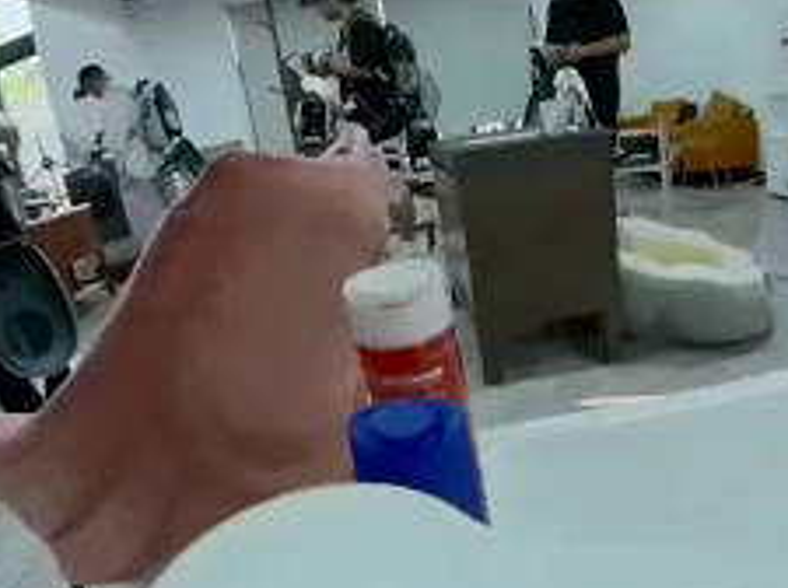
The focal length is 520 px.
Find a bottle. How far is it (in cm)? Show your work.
Location: (401, 302)
Endpoints: (358, 348), (454, 329)
Span in the image = √((454 - 358)² + (348 - 329)²) = 98 px
True span ≈ 5.3 cm
Distance = focal length × true span / span in the image = 520 × 5.3 / 98 = 28.1 cm
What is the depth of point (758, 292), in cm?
145.9
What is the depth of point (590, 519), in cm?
35.6
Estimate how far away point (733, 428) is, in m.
0.398
